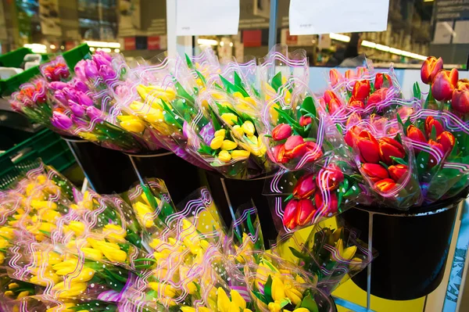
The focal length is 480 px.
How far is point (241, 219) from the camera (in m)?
1.11
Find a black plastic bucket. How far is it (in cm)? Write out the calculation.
Location: (406, 247)
Endpoints: (364, 289), (466, 189)
Size in pixels = √((466 - 364)² + (289 - 189)²) = 143 px
Physical size ≈ 29.9 cm
Depth = focal length × physical size / size in pixels = 480 × 29.9 / 143 = 100.4 cm
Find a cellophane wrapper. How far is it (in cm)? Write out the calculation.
Location: (326, 253)
Endpoints: (273, 246), (370, 261)
Size in pixels = √((370 - 273)² + (261 - 246)²) = 98 px
Physical size ≈ 21.2 cm
Depth = focal length × physical size / size in pixels = 480 × 21.2 / 98 = 103.8 cm
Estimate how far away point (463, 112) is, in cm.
90.3
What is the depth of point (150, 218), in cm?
120.9
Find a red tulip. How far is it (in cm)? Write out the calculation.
Location: (444, 84)
Endpoints: (437, 99), (453, 68)
Size in pixels = √((453 - 437)² + (99 - 68)²) = 35 px
Physical size ≈ 6.9 cm
Depth = focal length × physical size / size in pixels = 480 × 6.9 / 35 = 94.6 cm
